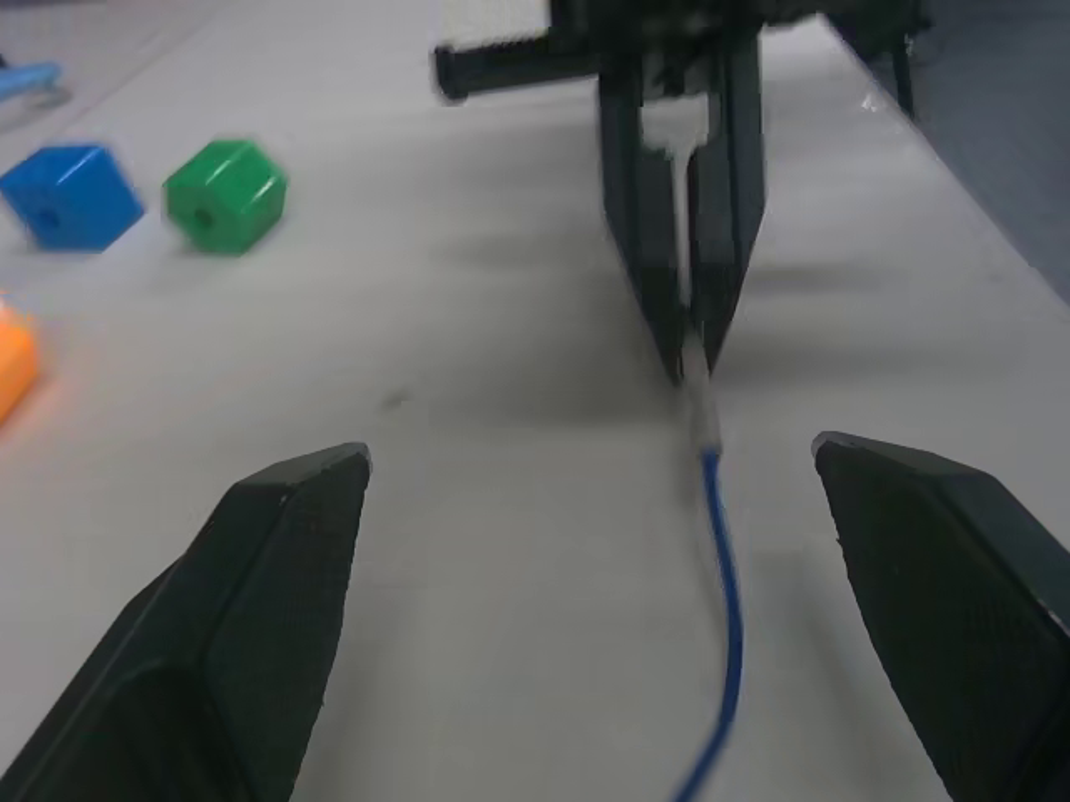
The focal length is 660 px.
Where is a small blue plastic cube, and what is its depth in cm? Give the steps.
Position in the image: (72, 196)
Opposite edges: (38, 150), (107, 246)
Apparent span = √((107 - 38)² + (246 - 150)²) = 118 px
Real span ≈ 4.2 cm
Distance = focal length × real span / apparent span = 660 × 4.2 / 118 = 23.5 cm
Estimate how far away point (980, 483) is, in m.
0.07
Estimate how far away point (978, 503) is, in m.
0.07
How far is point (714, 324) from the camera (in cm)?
14.5
